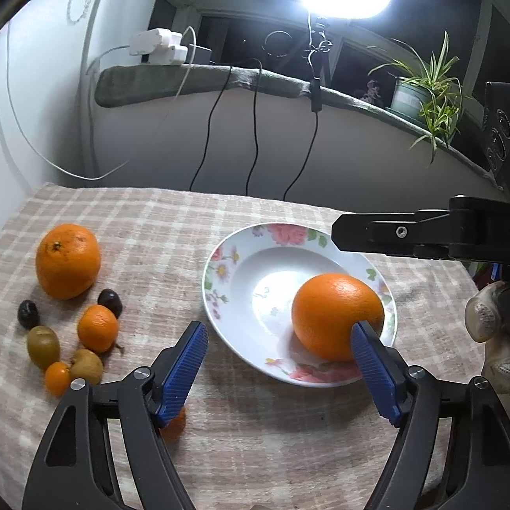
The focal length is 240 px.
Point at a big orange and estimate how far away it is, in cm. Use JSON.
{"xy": [337, 316], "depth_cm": 15.0}
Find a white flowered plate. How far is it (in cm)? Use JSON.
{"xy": [225, 275], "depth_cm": 20.4}
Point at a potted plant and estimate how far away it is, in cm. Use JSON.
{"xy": [421, 94], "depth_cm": 38.9}
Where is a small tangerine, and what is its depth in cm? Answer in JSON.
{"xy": [98, 328], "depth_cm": 13.2}
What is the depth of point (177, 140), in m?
0.397
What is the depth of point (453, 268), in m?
0.363
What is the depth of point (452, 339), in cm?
23.0
